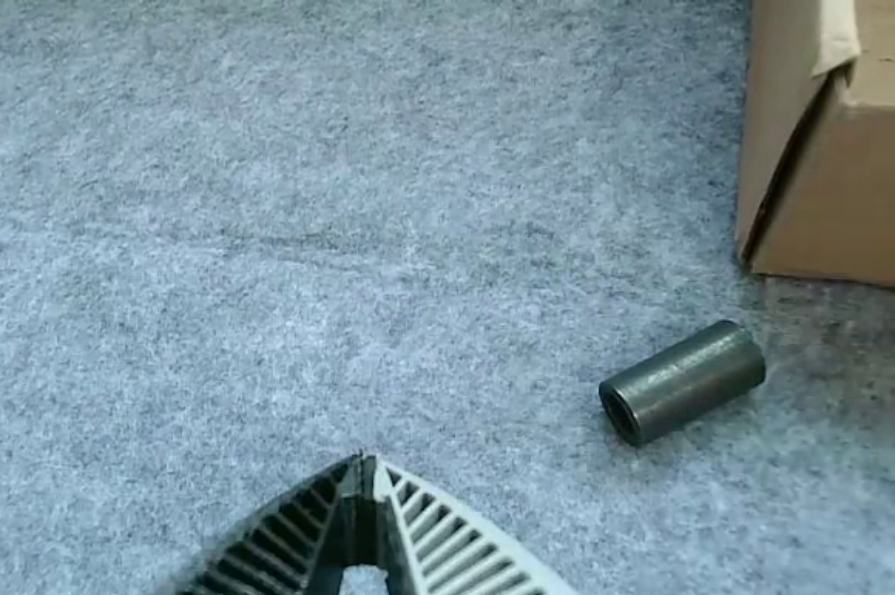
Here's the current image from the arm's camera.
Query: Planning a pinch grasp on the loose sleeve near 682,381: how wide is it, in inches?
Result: 0.6 in
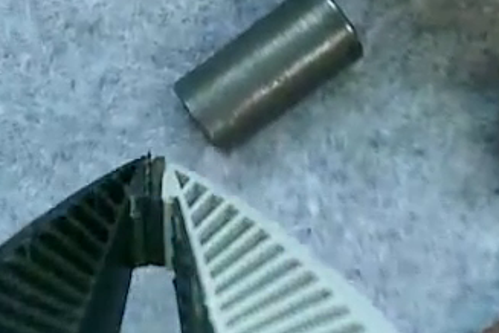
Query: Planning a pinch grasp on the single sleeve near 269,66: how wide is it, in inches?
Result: 0.6 in
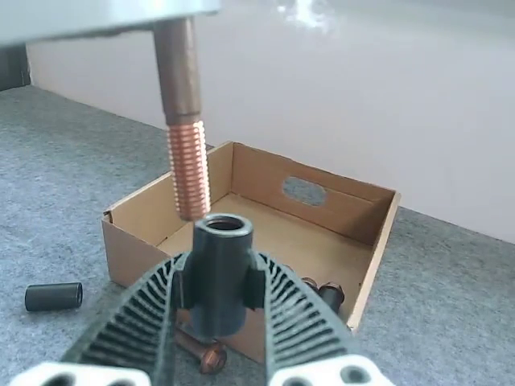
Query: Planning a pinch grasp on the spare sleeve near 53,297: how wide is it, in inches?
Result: 0.7 in
